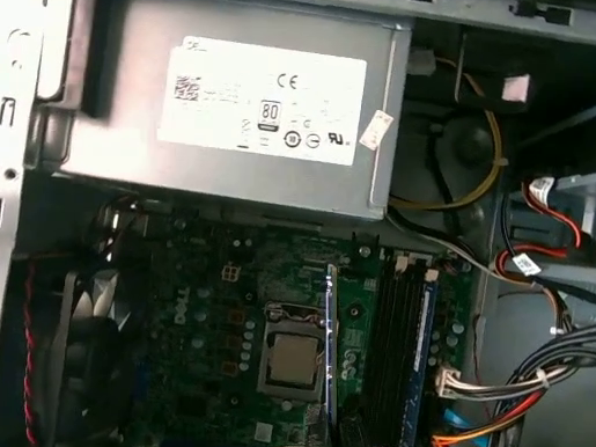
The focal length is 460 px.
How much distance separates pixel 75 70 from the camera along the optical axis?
0.579 feet

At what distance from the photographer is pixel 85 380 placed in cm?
21.0

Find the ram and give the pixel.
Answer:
(331,344)

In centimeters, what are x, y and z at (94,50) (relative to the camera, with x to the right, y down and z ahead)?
(-7.9, -6.7, 18.1)

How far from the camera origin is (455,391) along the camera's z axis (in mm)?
291

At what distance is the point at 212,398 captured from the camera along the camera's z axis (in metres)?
0.320

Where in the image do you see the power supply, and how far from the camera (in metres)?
(248, 101), 0.185 metres

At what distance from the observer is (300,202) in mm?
184

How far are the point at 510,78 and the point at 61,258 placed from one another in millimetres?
210

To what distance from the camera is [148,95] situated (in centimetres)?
18.5

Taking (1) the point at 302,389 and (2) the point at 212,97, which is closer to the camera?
(2) the point at 212,97

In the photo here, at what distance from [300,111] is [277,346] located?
185mm

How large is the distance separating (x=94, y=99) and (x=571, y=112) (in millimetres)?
267

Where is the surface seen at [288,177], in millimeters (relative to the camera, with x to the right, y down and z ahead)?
(-4, -18, 184)

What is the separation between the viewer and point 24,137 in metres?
0.172

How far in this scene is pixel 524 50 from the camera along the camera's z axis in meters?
0.184

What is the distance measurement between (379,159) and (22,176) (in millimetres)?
136

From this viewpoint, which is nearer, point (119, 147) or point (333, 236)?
point (119, 147)
